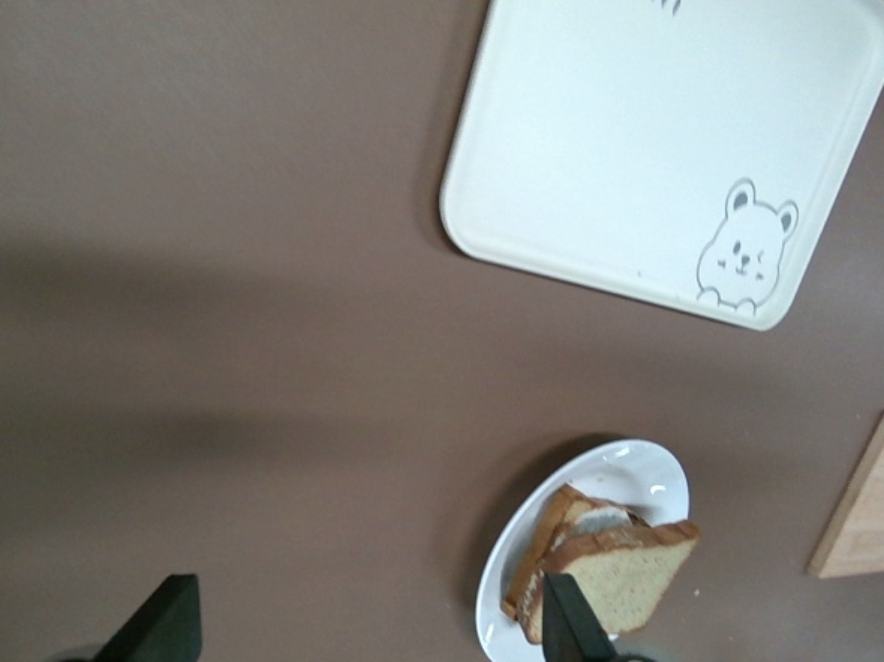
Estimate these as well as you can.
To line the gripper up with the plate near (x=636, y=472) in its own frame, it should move 19.8 cm right and 5.4 cm down.
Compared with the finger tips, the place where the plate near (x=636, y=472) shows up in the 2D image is higher.
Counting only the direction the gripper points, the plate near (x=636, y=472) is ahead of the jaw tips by 31.3 cm.
